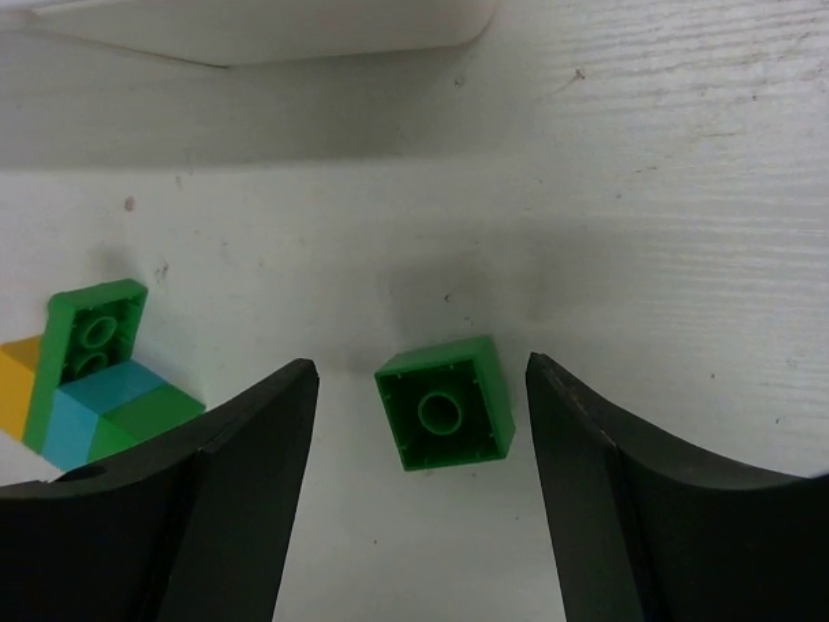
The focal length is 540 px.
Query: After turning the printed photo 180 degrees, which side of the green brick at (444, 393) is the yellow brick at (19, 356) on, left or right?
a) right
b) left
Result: a) right
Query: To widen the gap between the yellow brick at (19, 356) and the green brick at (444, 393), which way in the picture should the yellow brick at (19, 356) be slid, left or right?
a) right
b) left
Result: b) left
